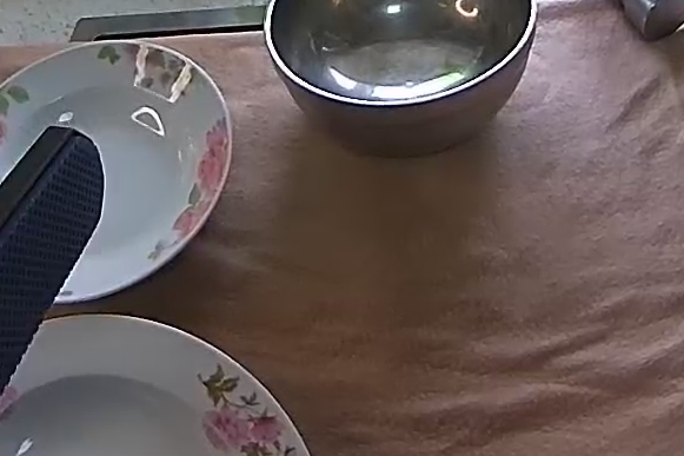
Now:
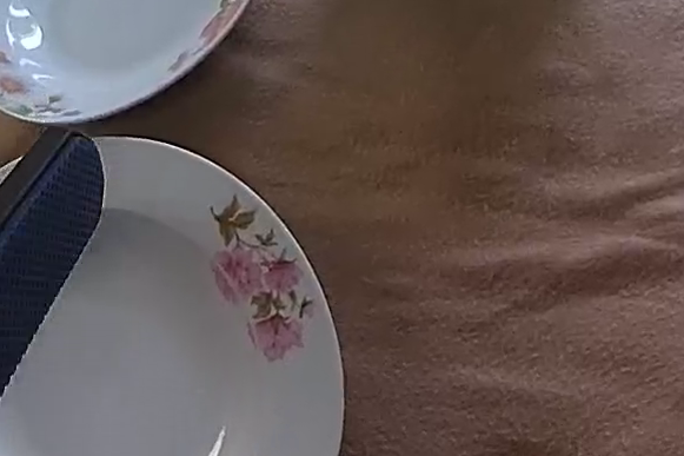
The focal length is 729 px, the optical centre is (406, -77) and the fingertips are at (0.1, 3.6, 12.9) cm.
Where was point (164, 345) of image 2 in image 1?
out of view
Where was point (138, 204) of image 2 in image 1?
[131, 372]
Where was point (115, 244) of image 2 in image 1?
[112, 403]
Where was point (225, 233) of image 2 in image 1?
[213, 396]
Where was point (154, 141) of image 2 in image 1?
[141, 319]
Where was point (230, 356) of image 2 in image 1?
out of view
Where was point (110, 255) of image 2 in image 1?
[107, 412]
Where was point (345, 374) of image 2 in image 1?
out of view
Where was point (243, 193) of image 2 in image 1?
[225, 362]
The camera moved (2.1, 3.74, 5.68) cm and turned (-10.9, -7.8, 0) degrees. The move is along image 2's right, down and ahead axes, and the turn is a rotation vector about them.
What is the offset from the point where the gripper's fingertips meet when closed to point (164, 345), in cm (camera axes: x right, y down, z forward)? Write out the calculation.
In image 1: out of view, so can't triangulate
Estimated depth ≈ 22.9 cm
Right of the camera ≈ -9.1 cm
Down from the camera ≈ 15.8 cm
From the fingertips = (right, down, depth) - fingertips = (-9.1, 15.8, 22.9) - (0.1, 3.6, 12.9) = (-9.2, 12.2, 10.0) cm
Is that point where the fingertips would close? no
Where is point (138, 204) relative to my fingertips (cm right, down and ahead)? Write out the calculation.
In image 1: (131, 372)
Lens distortion: too large to triangulate
Estimated depth ≈ 25.9 cm
Right of the camera ≈ -10.6 cm
Down from the camera ≈ 11.1 cm
From the fingertips = (right, down, depth) - fingertips = (-10.6, 11.1, 25.9) - (0.1, 3.6, 12.9) = (-10.7, 7.5, 13.0) cm
Is that point where the fingertips would close? no
